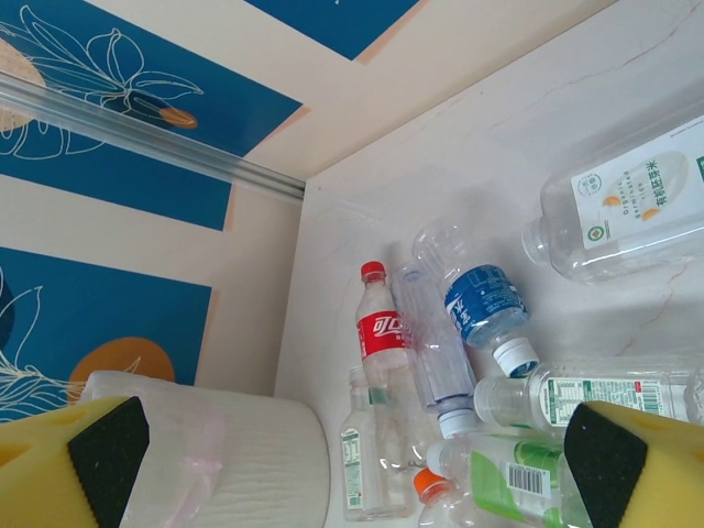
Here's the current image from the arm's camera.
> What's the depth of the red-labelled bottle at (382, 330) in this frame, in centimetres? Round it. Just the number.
47
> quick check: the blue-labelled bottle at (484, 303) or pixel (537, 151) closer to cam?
blue-labelled bottle at (484, 303)
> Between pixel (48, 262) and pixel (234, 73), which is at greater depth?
pixel (48, 262)
